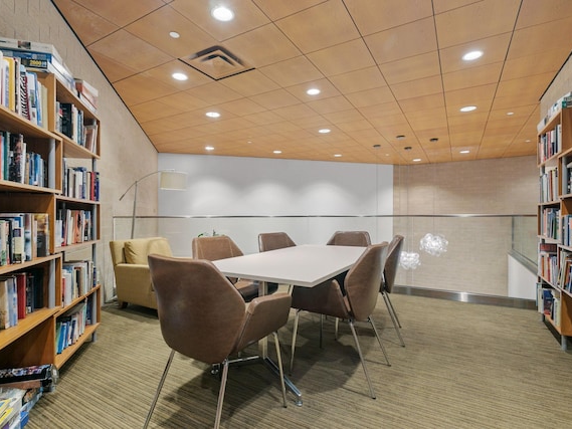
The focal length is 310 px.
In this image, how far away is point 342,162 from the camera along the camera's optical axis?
7.99 metres

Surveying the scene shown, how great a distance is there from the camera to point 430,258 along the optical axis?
520cm

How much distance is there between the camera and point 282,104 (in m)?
4.06

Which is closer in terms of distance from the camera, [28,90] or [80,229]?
[28,90]

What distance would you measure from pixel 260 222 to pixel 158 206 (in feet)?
8.57

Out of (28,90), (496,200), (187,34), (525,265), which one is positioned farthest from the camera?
(496,200)

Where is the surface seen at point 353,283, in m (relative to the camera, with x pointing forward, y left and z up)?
(1.89, -0.42, -0.43)

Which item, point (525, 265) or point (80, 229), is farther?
point (525, 265)

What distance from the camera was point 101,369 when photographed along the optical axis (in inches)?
88.0

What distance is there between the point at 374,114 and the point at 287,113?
1235 mm

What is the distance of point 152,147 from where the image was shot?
6.18 m

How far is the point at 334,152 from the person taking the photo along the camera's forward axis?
6791mm

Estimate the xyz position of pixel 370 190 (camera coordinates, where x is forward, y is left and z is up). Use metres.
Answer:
(8.14, -2.25, 0.64)

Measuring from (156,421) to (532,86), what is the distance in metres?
4.65

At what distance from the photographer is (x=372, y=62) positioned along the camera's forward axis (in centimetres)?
295

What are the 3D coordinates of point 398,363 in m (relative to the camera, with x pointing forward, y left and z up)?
(2.30, -0.84, -1.12)

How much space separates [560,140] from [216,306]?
9.38 feet

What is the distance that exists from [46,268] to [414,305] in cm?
369

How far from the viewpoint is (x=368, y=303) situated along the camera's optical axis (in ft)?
6.51

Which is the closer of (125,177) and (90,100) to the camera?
(90,100)

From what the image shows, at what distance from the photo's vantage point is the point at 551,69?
10.0 ft

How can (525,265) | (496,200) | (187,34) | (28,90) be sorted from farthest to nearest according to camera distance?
(496,200)
(525,265)
(187,34)
(28,90)

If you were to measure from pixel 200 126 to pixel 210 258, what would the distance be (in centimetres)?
293
